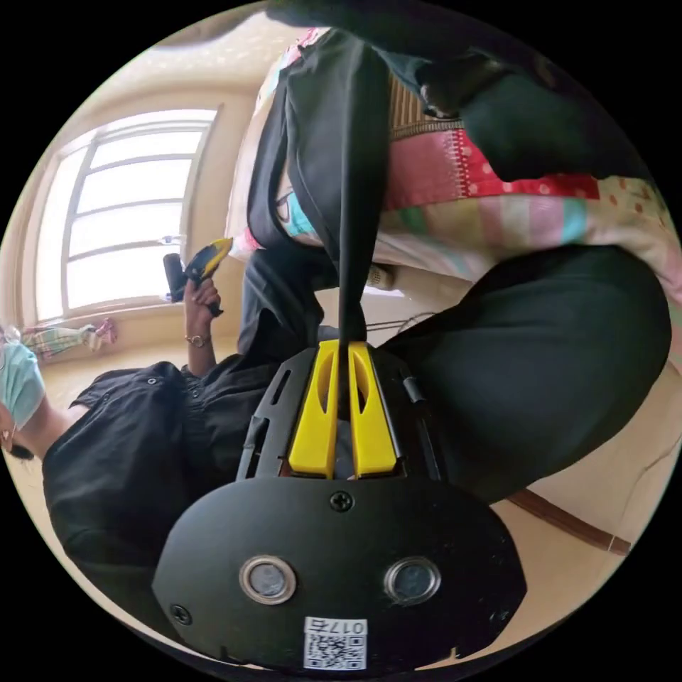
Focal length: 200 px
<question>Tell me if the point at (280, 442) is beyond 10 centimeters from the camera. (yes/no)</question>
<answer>No</answer>
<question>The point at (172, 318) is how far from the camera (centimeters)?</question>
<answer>140.3 centimeters</answer>
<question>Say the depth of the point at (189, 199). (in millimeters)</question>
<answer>1081 millimeters</answer>
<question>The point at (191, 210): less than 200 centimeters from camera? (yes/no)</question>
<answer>Yes</answer>
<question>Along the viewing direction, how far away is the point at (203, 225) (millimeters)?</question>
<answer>1247 millimeters</answer>
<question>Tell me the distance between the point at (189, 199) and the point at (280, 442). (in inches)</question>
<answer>78.9 inches</answer>
